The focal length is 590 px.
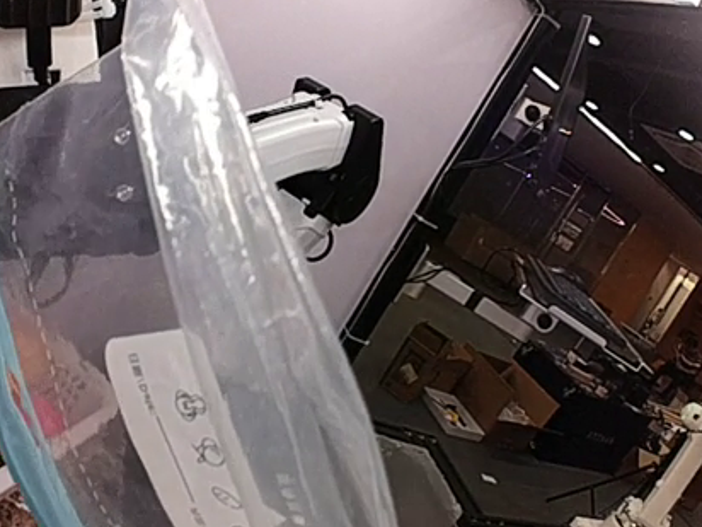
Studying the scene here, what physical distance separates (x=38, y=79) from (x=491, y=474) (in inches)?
120.09

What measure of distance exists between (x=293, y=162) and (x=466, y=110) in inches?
15.95

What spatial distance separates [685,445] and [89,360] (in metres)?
0.982

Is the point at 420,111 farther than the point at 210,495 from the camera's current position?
Yes

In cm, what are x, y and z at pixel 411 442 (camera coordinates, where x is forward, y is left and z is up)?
(99.8, -10.5, -31.6)

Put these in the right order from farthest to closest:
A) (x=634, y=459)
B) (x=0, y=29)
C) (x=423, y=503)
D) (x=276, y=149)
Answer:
(x=634, y=459) → (x=423, y=503) → (x=276, y=149) → (x=0, y=29)

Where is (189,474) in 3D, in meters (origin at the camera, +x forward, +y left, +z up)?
(0.094, 0.028, -0.036)

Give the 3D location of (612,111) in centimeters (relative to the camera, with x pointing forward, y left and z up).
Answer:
(499.9, -244.7, 143.8)

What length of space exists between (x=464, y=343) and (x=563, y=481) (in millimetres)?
1074

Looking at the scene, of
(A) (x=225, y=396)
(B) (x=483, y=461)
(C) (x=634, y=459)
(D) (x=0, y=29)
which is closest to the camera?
(A) (x=225, y=396)

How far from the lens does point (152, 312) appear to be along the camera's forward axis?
0.096 meters

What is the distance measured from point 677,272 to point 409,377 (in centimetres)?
332.1

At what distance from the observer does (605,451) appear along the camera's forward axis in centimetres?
360.0

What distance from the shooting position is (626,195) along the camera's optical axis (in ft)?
16.276

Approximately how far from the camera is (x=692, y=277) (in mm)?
4920

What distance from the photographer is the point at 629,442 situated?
11.981 ft

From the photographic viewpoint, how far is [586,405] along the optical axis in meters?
3.360

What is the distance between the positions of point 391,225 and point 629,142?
5.032 metres

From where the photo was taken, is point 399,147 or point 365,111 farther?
point 399,147

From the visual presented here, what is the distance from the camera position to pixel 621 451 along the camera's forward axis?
11.968ft

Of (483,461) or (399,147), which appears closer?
(399,147)

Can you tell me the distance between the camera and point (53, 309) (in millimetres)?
101

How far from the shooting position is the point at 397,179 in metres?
0.807
